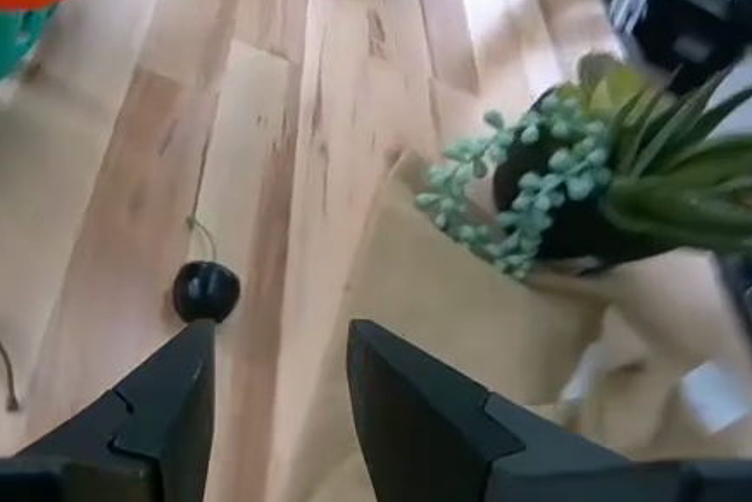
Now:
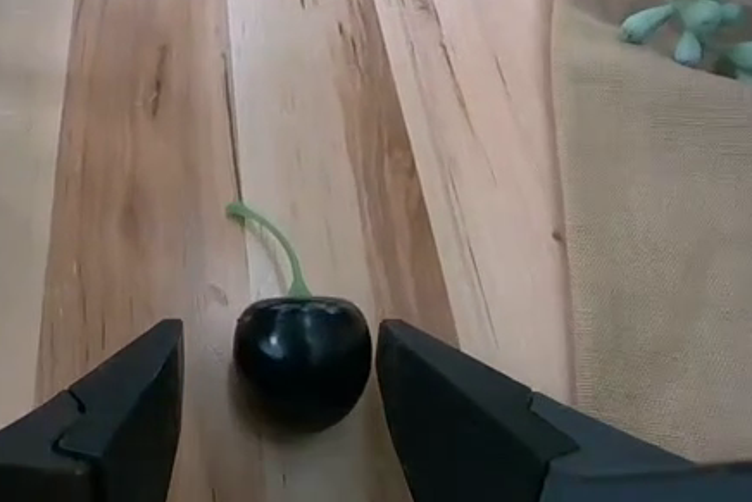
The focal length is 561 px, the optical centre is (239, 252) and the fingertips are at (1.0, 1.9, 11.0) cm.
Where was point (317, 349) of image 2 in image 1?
[217, 286]
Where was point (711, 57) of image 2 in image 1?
[449, 227]
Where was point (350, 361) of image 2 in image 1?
[229, 297]
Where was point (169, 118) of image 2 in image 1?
[168, 158]
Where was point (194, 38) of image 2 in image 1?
[193, 121]
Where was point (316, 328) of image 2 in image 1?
[218, 281]
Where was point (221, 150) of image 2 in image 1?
[191, 186]
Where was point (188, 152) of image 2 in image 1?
[174, 180]
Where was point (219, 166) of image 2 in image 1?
[188, 193]
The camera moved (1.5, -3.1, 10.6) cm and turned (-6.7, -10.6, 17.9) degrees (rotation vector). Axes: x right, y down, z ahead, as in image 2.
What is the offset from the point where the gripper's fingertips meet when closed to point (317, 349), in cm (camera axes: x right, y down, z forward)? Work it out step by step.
In image 1: (217, 286)
Lens distortion: small
With the camera's turn undone = (217, 286) rotated by (6.7, 10.6, -17.9) degrees = (321, 210)
Parallax in y = 210 - 349 = -139 px
Pixels from centre = 210 - 252 = -42 px
Depth = (focal length * move down - pixels from centre * move ahead) / parallax = (561 * (-3.1) - (-42) * 10.6) / (-139) = (-1739.1 - (-445.2)) / (-139) = -1293.9 / (-139) = 9.3 cm
Right of the camera = (x - centre x) * depth / focal length = (317 - 239) * 9.3 / 561 = 1.3 cm
Down from the camera = (y - centre y) * depth / focal length = (349 - 252) * 9.3 / 561 = 1.6 cm
From the fingertips = (right, down, depth) - fingertips = (1.3, 1.6, 9.3) - (1.0, 1.9, 11.0) = (0.3, -0.3, -1.7) cm
Between the fingers? yes
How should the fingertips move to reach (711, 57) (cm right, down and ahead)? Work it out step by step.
In image 1: (449, 227)
Lens distortion: small
With the camera's turn undone = (449, 227) rotated by (6.7, 10.6, -17.9) degrees = (550, 68)
Parallax in x = 550 - 711 = -161 px
Pixels from centre = 550 - 239 = 311 px
Depth = (focal length * move right - pixels from centre * move ahead) / parallax = (561 * 1.5 - 311 * 10.6) / (-161) = (841.5 - 3296.6) / (-161) = -2455.1 / (-161) = 15.2 cm
Right of the camera: about 13.0 cm
Down from the camera: about -5.4 cm
From the fingertips = (right, down, depth) - fingertips = (13.0, -5.4, 15.2) - (1.0, 1.9, 11.0) = (12.0, -7.3, 4.2) cm
Between the fingers? no
